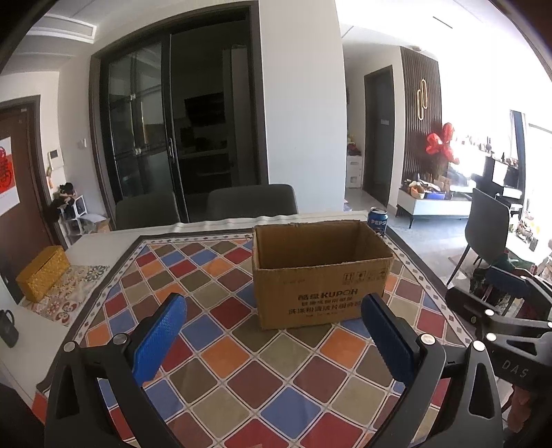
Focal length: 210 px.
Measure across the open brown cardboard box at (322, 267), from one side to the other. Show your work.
Real size ≈ 20.1 cm
Edge pixels: (320, 221), (326, 324)
Size in pixels = √((326 - 320)² + (324 - 221)²) = 103 px
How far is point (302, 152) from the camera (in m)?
1.421
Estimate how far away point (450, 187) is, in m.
2.046
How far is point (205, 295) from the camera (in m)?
0.456
